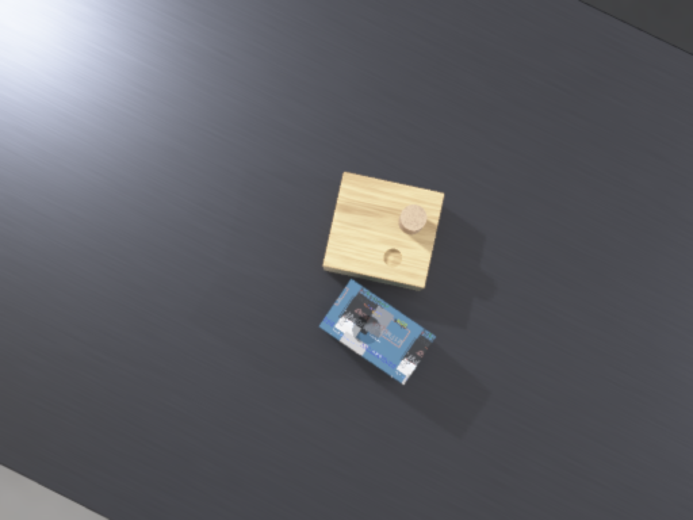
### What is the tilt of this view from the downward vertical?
4 deg

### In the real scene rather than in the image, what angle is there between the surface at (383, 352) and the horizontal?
0 deg

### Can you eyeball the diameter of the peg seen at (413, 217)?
2 cm

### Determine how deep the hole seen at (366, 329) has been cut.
1 cm

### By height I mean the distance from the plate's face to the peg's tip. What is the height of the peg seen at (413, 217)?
3 cm

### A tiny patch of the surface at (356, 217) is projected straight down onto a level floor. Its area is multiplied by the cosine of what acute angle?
0 deg

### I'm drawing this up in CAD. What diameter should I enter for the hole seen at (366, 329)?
2 cm

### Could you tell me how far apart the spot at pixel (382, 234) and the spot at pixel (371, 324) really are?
7 cm

